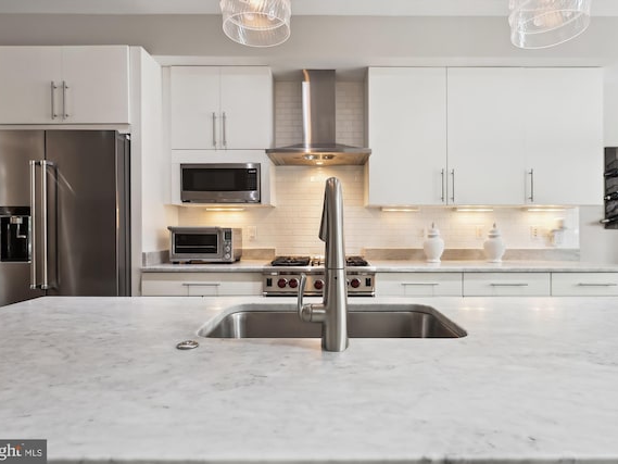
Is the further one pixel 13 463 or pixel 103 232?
pixel 103 232

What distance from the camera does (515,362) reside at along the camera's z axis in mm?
841

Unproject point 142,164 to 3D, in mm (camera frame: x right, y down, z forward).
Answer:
(-1162, -472, 2964)

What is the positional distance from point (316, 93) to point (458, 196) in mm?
1403

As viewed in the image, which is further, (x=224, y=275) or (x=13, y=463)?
(x=224, y=275)

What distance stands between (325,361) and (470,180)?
272cm

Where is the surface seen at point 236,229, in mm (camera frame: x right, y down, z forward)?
(-570, -17, 3304)

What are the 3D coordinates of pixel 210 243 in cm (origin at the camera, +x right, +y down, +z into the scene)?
(-74, 9, 314)

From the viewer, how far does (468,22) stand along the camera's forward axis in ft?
10.1

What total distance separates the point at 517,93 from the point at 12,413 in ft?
11.6

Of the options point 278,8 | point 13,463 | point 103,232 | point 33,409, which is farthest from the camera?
point 103,232

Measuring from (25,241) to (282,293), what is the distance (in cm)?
170

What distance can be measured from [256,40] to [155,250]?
6.23 ft

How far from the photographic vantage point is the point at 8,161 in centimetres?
276

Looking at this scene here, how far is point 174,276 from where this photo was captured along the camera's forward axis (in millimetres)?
2996

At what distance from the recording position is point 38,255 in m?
2.69

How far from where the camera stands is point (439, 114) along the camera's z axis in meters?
3.20

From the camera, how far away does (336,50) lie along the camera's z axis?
3133 millimetres

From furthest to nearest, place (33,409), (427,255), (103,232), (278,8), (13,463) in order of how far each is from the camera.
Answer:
1. (427,255)
2. (103,232)
3. (278,8)
4. (33,409)
5. (13,463)

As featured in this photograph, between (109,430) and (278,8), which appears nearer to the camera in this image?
(109,430)

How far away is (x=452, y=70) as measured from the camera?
10.5ft

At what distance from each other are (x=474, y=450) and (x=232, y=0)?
1613 millimetres

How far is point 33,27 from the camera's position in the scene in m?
3.16
